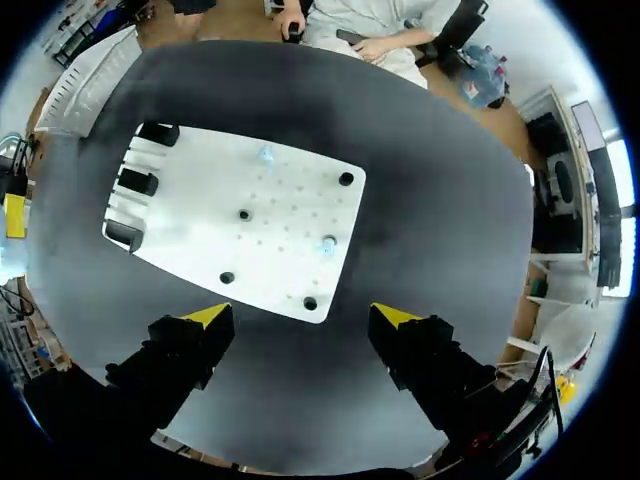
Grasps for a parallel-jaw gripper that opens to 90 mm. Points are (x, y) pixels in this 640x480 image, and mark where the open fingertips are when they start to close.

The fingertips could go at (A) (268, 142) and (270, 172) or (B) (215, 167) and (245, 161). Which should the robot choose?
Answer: A

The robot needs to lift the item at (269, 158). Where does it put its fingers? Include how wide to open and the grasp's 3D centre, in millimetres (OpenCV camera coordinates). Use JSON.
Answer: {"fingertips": [[252, 158], [283, 156]], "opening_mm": 31, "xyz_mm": [-40, -74, 195]}

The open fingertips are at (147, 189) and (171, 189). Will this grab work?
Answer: Yes

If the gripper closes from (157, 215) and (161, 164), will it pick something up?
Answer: Yes

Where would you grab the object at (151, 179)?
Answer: [[156, 217], [164, 162]]

